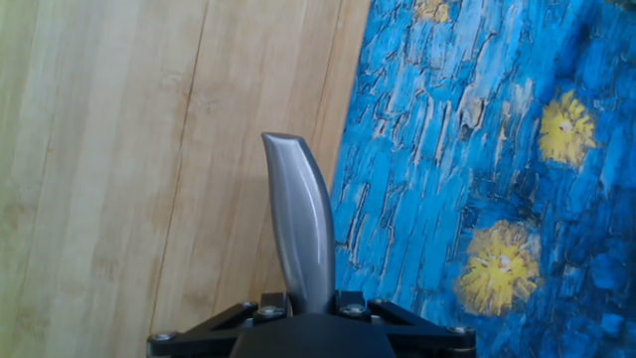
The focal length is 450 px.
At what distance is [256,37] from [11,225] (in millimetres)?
193

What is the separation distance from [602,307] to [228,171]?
27.4 centimetres

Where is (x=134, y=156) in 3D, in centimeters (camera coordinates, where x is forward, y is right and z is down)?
(28.2, -11.7, -1.1)

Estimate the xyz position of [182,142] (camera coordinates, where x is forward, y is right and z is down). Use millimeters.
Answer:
(282, -87, -20)

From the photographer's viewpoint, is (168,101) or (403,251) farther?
(403,251)

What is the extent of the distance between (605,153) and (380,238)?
0.164 m

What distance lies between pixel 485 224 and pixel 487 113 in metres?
0.075

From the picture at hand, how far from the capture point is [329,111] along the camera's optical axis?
28.6 cm

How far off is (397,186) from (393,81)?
0.232ft

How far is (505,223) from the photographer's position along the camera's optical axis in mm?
307

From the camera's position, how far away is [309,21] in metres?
0.281

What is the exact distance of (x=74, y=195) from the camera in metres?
0.282

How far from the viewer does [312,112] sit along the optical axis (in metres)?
0.285

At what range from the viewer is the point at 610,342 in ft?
1.034

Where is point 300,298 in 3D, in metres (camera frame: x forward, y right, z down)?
(0.157, -0.007, 0.043)

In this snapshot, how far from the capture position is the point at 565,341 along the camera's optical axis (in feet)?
1.030

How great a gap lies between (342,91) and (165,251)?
0.151m

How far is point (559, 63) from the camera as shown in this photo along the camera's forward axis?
11.87 inches

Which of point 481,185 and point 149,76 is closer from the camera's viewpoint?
point 149,76

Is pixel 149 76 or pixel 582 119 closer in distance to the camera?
pixel 149 76

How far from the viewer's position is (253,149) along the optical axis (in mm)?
284
